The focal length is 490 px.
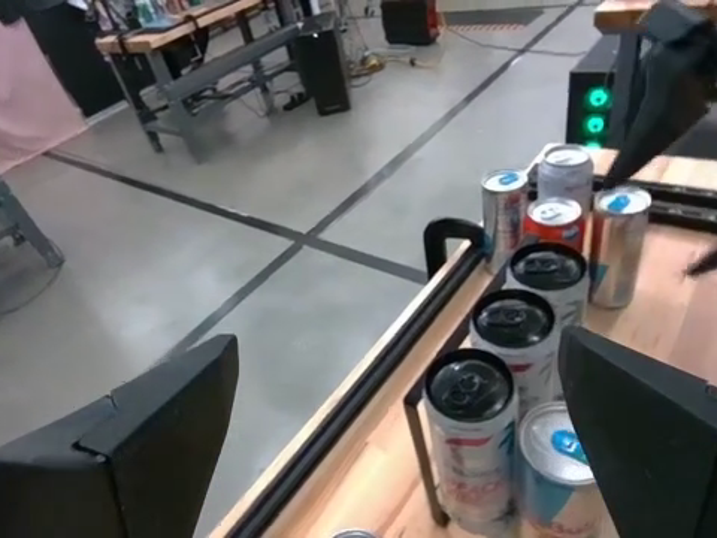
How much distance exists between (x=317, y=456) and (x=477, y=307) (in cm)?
25.5

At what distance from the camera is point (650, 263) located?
62.0cm

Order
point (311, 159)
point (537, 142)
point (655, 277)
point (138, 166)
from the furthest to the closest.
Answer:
point (138, 166) → point (311, 159) → point (537, 142) → point (655, 277)

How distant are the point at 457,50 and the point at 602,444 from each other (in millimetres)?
4508

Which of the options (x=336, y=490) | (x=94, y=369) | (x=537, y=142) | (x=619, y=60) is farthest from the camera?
(x=537, y=142)

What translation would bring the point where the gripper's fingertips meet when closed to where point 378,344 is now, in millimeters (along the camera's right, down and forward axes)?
(17, 72, 484)

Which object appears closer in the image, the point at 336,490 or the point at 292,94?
the point at 336,490

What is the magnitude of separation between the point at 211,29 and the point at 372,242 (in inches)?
79.27

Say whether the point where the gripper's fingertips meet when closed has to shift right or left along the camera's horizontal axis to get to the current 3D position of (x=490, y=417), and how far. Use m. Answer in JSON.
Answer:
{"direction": "right", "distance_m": 0.069}

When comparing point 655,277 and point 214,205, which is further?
point 214,205

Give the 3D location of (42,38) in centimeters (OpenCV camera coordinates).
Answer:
(-257.3, -187.9, 382.9)

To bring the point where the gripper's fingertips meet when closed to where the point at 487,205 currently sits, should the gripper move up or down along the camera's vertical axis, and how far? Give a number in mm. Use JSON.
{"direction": "up", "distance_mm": 97}

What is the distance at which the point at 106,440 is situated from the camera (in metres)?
0.060

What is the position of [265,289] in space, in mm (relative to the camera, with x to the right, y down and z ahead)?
(-415, 90, 2135)

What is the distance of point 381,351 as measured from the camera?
58.3 centimetres

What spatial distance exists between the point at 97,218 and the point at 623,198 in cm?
316.5

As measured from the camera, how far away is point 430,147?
2.889 meters

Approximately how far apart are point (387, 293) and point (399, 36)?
3.310m

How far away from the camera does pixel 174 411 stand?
0.074m

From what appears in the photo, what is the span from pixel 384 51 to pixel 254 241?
287.9 centimetres

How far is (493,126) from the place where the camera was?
2.936m

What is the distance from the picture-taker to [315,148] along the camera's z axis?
3180mm

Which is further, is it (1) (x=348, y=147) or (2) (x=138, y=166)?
(2) (x=138, y=166)

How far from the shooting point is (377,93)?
3.738m

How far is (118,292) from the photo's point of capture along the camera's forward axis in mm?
2328

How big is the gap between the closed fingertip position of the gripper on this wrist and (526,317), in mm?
247

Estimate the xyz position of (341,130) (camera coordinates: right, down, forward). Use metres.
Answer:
(-0.121, -0.947, 3.322)
